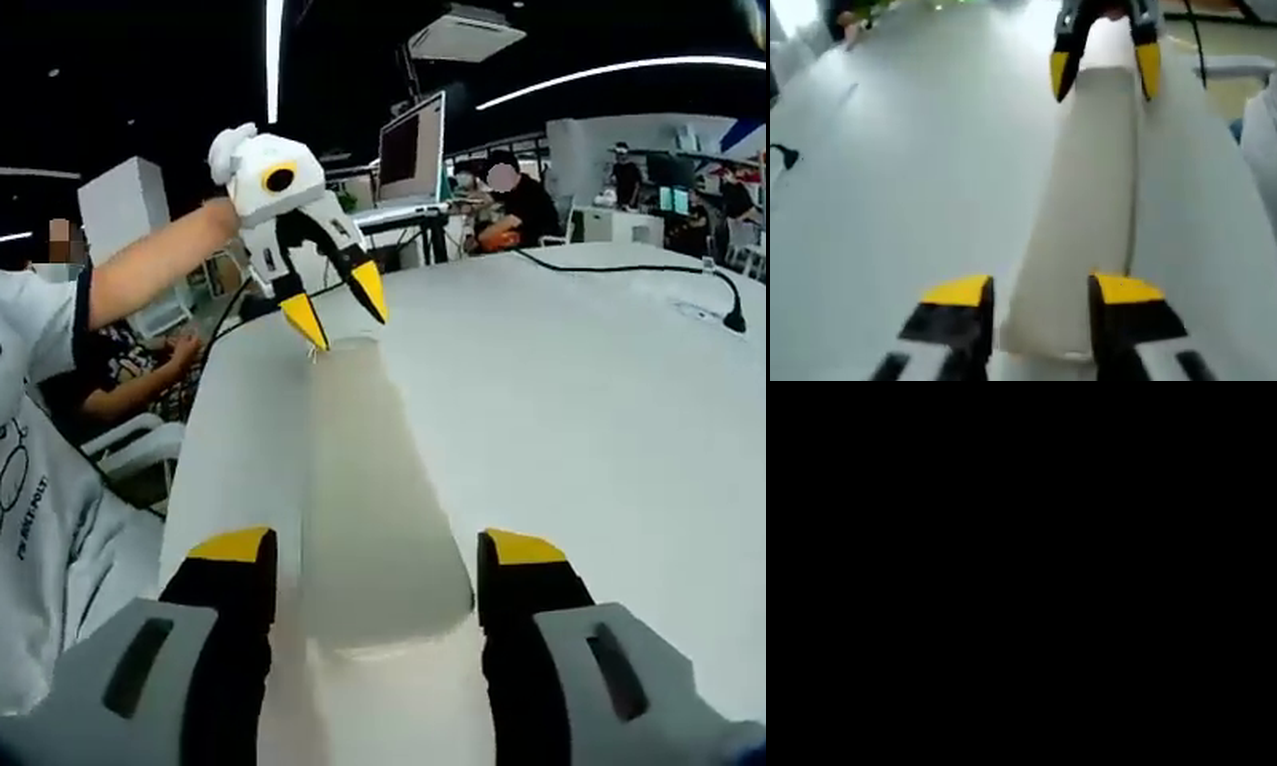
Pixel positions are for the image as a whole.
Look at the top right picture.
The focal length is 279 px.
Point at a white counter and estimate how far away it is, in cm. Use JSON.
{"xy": [863, 224], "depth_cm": 21.4}
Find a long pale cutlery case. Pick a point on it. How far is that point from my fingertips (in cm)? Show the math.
Where the fingertips would meet: at (1037, 262), depth: about 12.4 cm
Long pale cutlery case: at (1078, 218), depth: about 16.6 cm
Forward = object depth - fingertip depth = 16.6 - 12.4 = 4.2 cm
Right of the fingertips: about 2.4 cm
Down from the fingertips: about -1.2 cm
Total distance = sqrt(forward^2 + right^2 + down^2) = sqrt(4.2^2 + 2.4^2 + (-1.2)^2) = 5.0 cm
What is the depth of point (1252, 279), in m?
0.127
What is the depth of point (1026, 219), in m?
0.194
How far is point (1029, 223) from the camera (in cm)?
19.2
